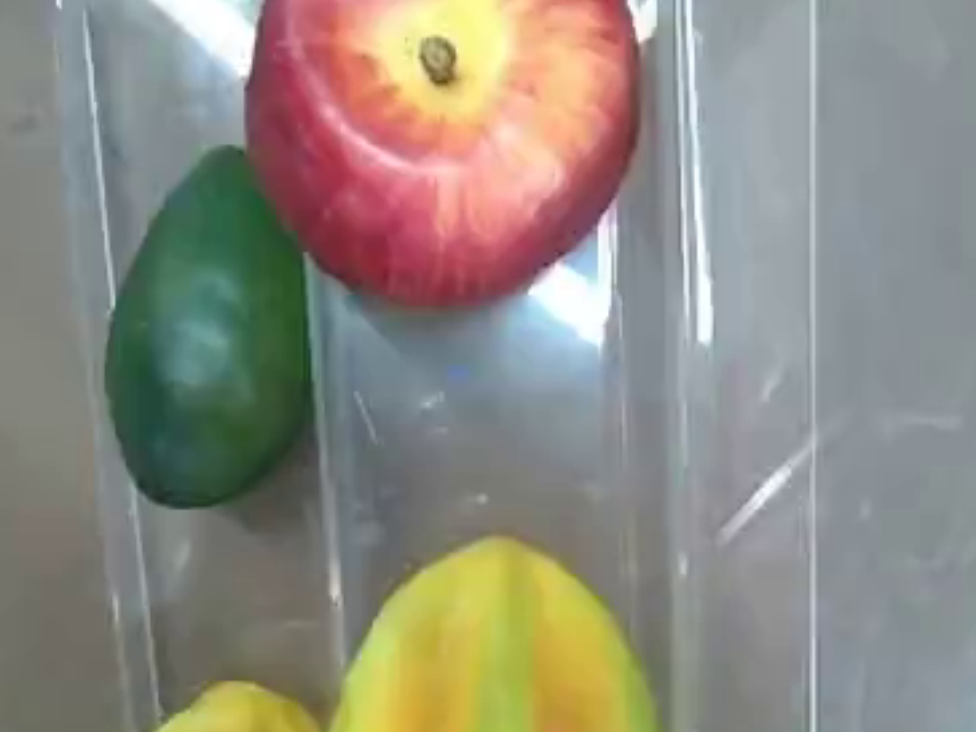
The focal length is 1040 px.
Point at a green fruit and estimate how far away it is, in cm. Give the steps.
Location: (202, 360)
Edges: (198, 160), (214, 506)
Apparent size = √((214 − 198)² + (506 − 160)²) = 346 px
True size ≈ 9.3 cm
Depth = focal length × true size / apparent size = 1040 × 9.3 / 346 = 28.0 cm
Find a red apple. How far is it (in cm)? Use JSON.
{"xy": [443, 84], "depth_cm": 18.2}
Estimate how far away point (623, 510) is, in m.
0.356
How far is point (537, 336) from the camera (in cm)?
34.6
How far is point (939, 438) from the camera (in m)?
0.351
